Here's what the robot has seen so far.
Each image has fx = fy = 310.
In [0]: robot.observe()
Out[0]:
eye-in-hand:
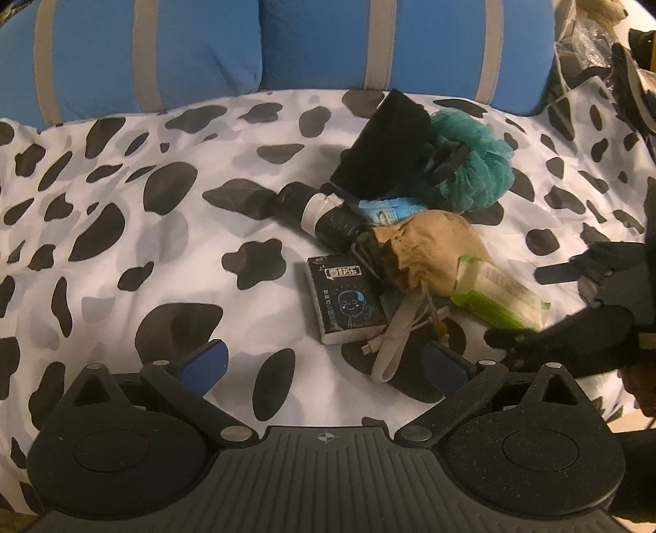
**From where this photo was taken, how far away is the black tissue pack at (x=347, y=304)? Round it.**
23 cm

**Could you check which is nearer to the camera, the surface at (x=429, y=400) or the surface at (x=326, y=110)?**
the surface at (x=429, y=400)

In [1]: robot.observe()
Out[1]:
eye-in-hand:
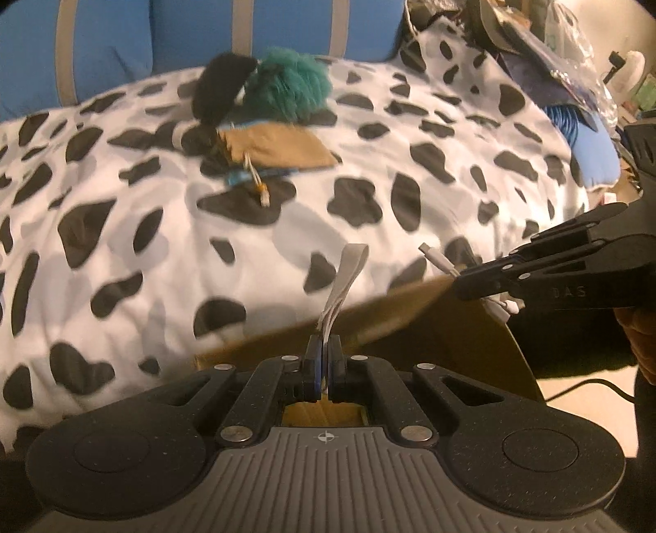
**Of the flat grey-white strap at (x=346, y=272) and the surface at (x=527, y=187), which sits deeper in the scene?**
the surface at (x=527, y=187)

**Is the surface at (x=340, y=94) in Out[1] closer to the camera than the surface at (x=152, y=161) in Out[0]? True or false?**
false

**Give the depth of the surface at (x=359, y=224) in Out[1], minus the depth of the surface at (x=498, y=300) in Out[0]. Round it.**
8 cm

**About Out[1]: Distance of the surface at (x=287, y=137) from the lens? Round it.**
36 cm

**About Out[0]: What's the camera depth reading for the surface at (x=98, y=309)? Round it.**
24 cm

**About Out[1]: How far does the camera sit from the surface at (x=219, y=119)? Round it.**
37 cm

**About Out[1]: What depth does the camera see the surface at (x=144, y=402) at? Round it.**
7 cm

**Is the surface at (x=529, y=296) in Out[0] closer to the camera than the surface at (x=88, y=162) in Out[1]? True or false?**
true

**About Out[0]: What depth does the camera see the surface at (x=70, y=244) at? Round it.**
27 cm

